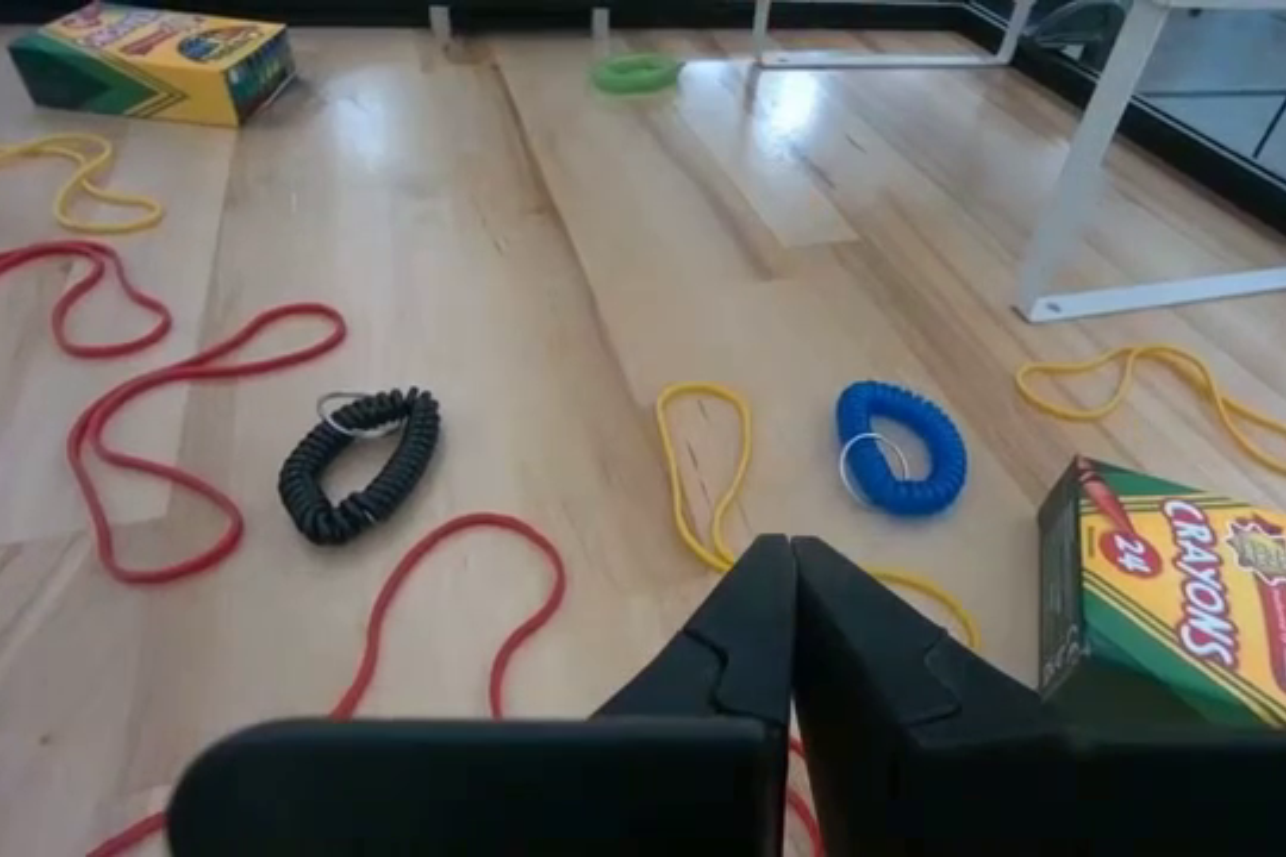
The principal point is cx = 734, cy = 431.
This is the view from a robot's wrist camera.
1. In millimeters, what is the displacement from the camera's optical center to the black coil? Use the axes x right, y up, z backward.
(-105, -24, -206)
